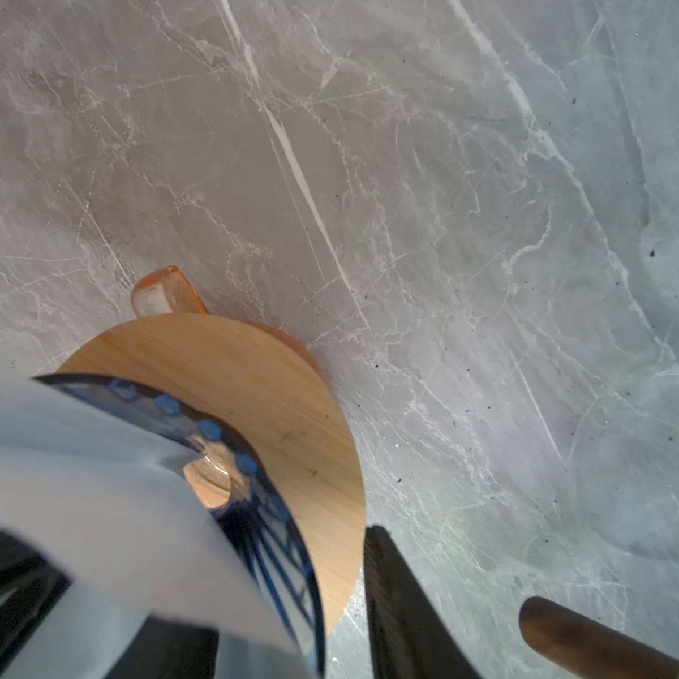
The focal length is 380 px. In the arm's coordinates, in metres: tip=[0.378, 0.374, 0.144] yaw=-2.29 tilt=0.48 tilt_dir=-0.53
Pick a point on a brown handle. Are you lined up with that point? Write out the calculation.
Brown handle: at (567, 637)
Where the gripper would land: (303, 499)
Error right in the image ≈ 0.109 m
Error up in the image ≈ -0.072 m
Image right, in the arm's axes = (cos(yaw), sin(yaw)) = (cos(-2.29), sin(-2.29)) = (-0.659, -0.752)
Image up, in the arm's axes = (-sin(yaw), cos(yaw)) = (0.752, -0.659)
Move = error right · image right + error up · image up = 0.109 · (-0.659, -0.752) + (-0.072) · (0.752, -0.659) = (-0.126, -0.035) m
Target = tip + move = (0.378, 0.374) + (-0.126, -0.035) = (0.252, 0.339) m
Length of the move = √((-0.126)² + (-0.035)²) = 0.131 m
Lined up (within 0.02 m)? 0.131 ≥ 0.02, so no
